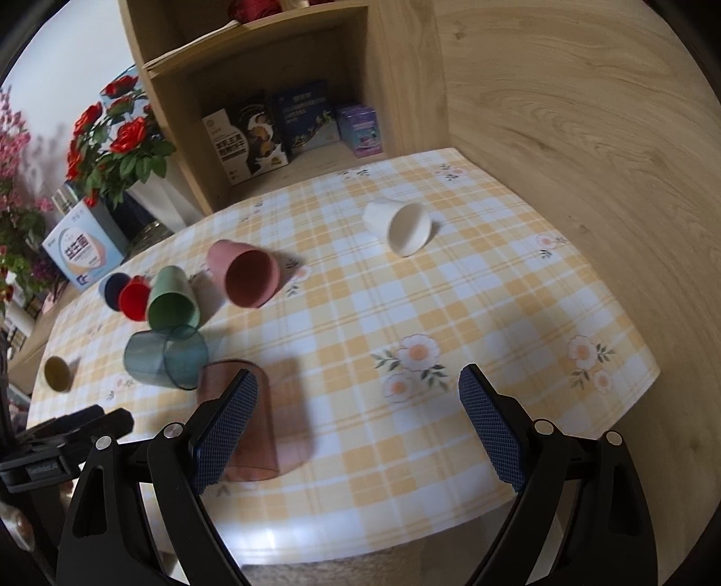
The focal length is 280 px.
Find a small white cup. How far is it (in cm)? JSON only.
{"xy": [401, 226], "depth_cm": 31.7}
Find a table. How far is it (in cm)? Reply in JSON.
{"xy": [496, 289], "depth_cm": 27.3}
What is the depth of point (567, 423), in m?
0.169
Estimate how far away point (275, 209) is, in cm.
47.2
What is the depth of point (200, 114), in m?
0.511
